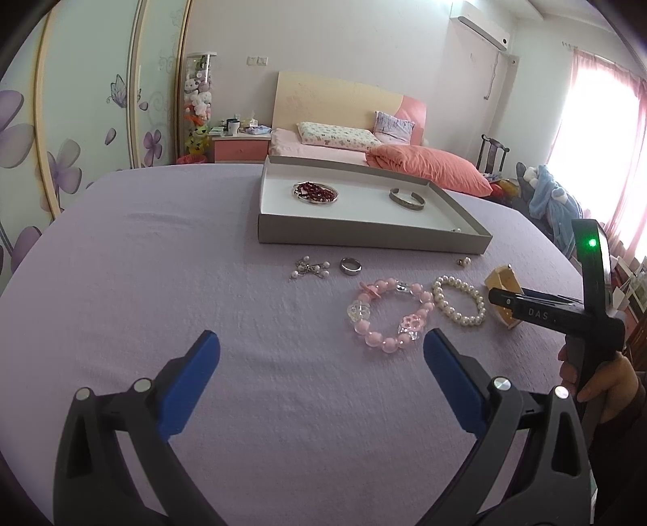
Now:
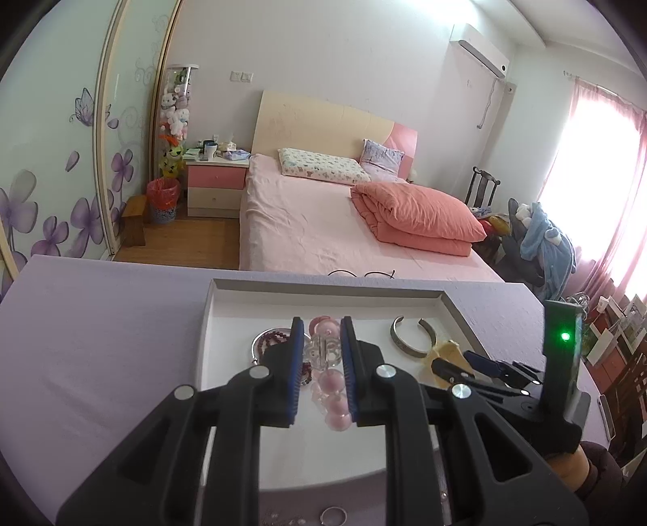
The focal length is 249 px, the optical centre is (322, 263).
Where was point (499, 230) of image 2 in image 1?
[509, 193]
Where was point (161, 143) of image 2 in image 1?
[186, 123]
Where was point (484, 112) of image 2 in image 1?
[490, 84]
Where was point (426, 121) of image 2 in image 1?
[433, 93]
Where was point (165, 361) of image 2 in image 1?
[234, 195]
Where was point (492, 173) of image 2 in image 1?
[501, 141]
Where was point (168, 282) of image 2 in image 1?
[232, 169]
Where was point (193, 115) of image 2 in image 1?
[214, 98]
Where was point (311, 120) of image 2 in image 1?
[325, 96]
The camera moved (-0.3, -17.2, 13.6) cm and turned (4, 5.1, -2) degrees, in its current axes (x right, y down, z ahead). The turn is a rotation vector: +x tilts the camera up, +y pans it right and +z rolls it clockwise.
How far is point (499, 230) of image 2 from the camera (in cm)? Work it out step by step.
Match in image 1: (509, 193)
Lens distortion: too large to triangulate
Estimated depth ≈ 181.3 cm
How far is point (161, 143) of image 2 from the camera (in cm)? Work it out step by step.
Match in image 1: (186, 123)
Lens distortion: too large to triangulate
Estimated depth ≈ 145.2 cm
